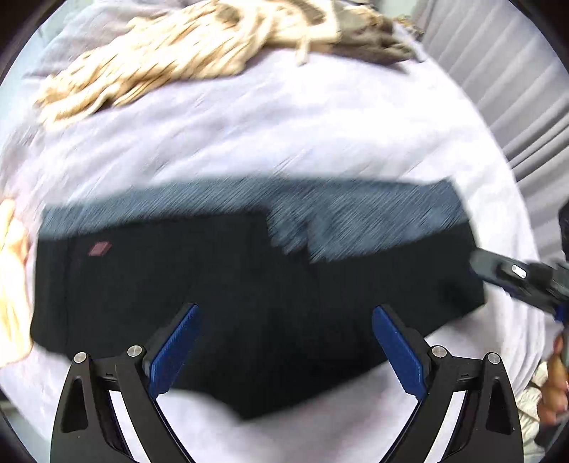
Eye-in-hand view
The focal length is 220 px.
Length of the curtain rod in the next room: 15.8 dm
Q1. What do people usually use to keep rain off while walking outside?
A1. An umbrella

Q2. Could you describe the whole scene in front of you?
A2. A dark garment with a lighter grey-blue band along its top edge is spread out on a rumpled white sheet. Two gripper fingers with blue pads reach in from the bottom, and another gripper with a hand near it shows at the right edge. A bunched cream, ribbed-looking fabric lies at the top, and there is grey fabric in the upper right corner.

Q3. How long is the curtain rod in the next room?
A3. 15.8 dm

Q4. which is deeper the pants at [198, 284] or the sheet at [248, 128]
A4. Comparing the sheet at [248, 128] and the pants at [198, 284], the more distant object is the sheet.

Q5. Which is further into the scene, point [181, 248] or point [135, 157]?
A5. Between point [181, 248] and point [135, 157], the object deeper in the scene is point [135, 157].

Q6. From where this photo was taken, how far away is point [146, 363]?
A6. The z-distance from the camera to point [146, 363] is 0.061 meters.

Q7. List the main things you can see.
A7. Dark garment, white sheet, cream fabric, grey fabric, grippers, part of a hand

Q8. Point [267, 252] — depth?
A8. Looking through the camera, point [267, 252] is about 0.183 meters away.

